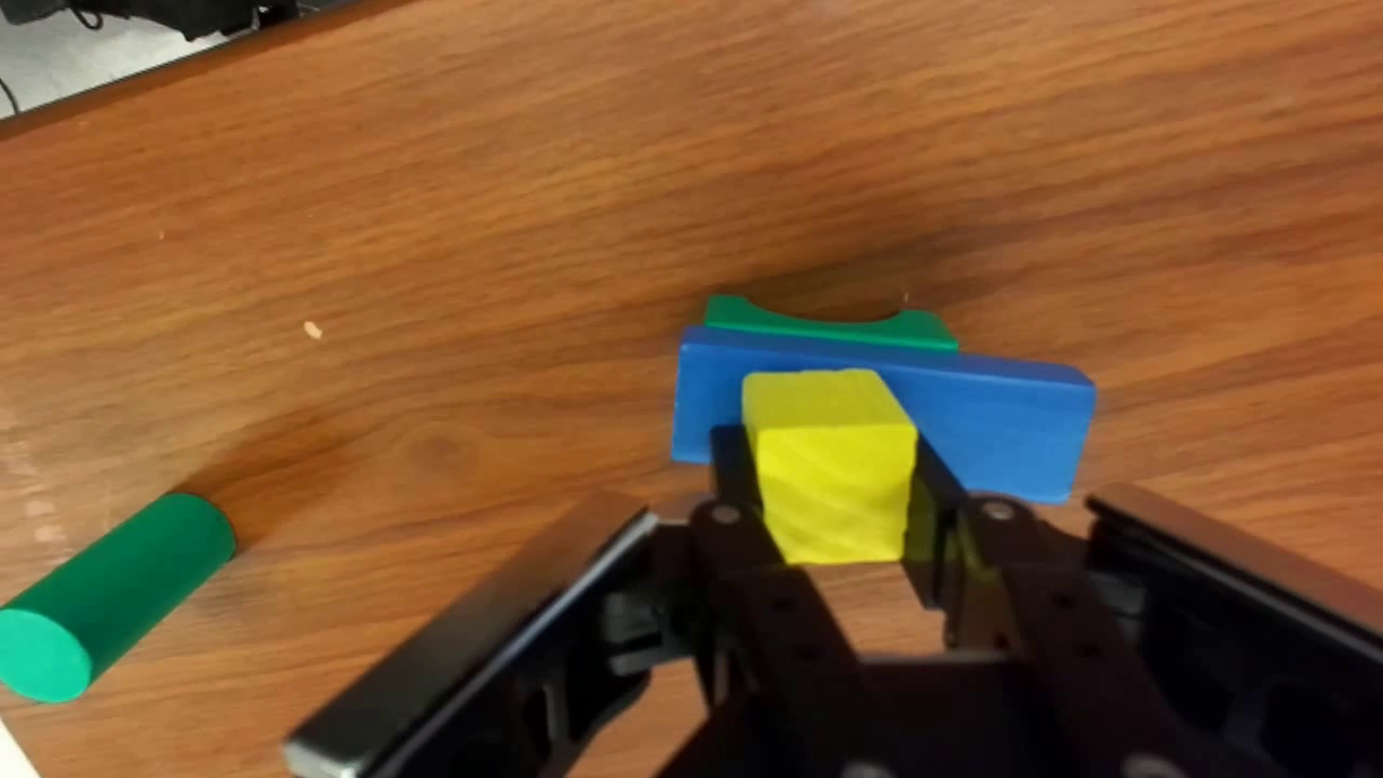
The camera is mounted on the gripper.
the blue block at pixel (1001,412) z distance from camera (cm) ... 16.7
the yellow block at pixel (833,433) span across (cm) ... 2.9
the yellow block at pixel (833,433) range from camera (cm) ... 14.5
the green block at pixel (914,331) z distance from camera (cm) ... 18.7
